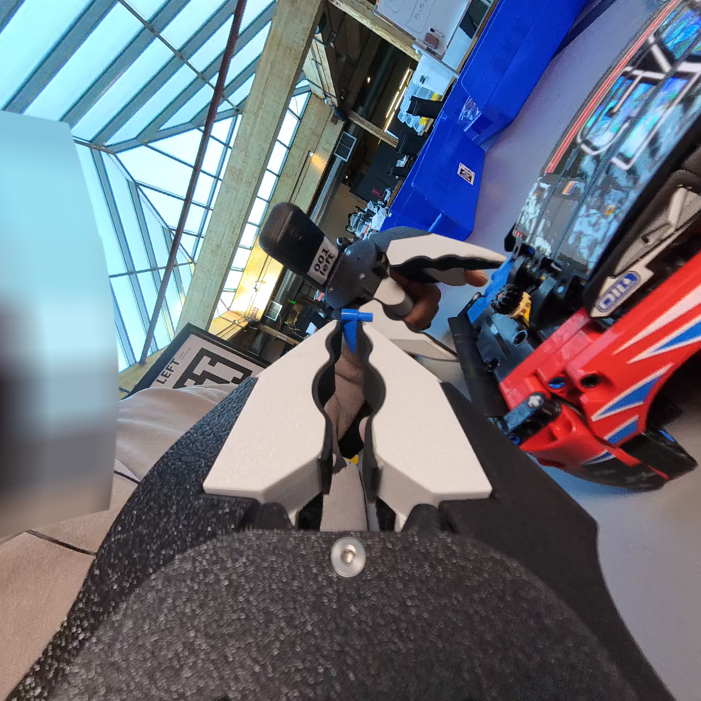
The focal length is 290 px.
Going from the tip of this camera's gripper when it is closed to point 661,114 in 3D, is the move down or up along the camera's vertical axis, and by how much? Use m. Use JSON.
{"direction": "up", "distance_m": 0.049}

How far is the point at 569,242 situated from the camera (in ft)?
0.334

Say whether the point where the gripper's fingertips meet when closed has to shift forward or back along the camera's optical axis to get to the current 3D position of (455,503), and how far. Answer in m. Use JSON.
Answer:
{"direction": "back", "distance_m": 0.091}

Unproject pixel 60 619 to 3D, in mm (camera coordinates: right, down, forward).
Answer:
(-165, 152, 167)

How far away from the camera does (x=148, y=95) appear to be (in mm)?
4853

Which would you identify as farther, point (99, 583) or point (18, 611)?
point (18, 611)

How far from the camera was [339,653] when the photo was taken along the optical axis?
4.0cm

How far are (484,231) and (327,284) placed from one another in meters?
0.212

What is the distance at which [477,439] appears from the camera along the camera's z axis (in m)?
0.075

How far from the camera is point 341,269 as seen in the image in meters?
0.292

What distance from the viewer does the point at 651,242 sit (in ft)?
0.257

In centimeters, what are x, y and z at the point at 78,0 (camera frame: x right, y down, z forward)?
(-336.9, -433.1, 364.0)

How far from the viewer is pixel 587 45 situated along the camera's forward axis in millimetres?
333

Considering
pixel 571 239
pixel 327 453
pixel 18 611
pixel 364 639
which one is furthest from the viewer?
pixel 18 611

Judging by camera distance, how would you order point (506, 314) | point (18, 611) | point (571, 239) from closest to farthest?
1. point (571, 239)
2. point (506, 314)
3. point (18, 611)

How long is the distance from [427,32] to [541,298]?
10.490 feet

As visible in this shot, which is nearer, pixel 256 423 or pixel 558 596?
pixel 558 596

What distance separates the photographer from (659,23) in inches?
3.87

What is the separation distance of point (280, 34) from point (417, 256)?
607.6 cm

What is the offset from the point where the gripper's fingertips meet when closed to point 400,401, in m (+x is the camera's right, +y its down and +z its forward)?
(0.015, 0.029, -0.066)

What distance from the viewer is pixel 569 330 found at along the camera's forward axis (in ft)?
0.334

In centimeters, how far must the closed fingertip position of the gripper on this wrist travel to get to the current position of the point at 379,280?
13.4

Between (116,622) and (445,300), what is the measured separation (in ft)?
1.231

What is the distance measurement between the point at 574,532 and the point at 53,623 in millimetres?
264

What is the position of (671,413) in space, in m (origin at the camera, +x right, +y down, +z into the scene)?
(0.111, 0.022, 0.102)

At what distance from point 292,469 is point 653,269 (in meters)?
0.108

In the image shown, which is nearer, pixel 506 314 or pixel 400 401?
pixel 400 401
